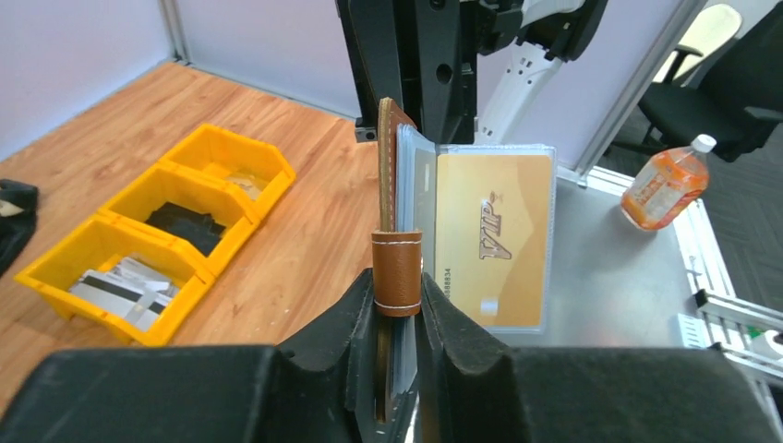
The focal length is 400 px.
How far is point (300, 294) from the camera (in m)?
0.60
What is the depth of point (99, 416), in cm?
3.0
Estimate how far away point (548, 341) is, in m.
0.61
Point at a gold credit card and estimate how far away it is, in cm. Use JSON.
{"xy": [493, 219], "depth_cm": 18.9}
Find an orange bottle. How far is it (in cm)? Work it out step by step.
Location: (672, 179)
Edges: (650, 158), (692, 199)
Apparent size = sqrt((692 - 650)^2 + (199 - 158)^2) = 59 px
True size: about 10.4 cm
Distance from the camera = focal length * true size / apparent size = 400 * 10.4 / 59 = 70.5 cm
